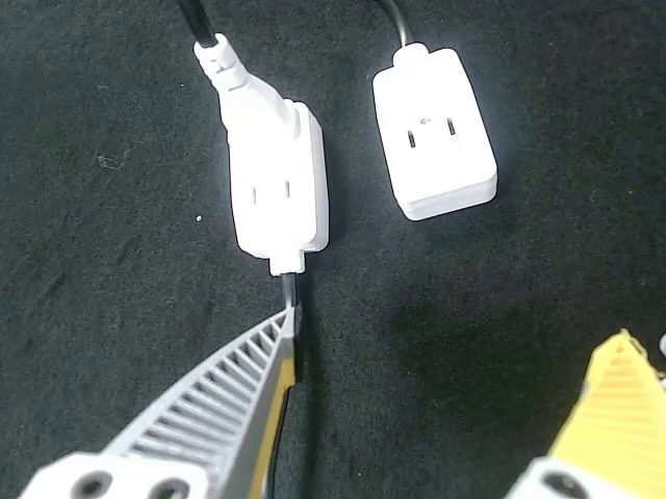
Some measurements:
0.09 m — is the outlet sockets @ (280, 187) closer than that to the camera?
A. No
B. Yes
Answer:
A. No
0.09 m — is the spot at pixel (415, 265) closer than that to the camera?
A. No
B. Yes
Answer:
A. No
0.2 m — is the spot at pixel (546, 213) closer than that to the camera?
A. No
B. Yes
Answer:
B. Yes
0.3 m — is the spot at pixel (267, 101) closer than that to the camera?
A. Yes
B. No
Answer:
A. Yes
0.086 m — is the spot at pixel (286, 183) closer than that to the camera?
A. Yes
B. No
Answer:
B. No
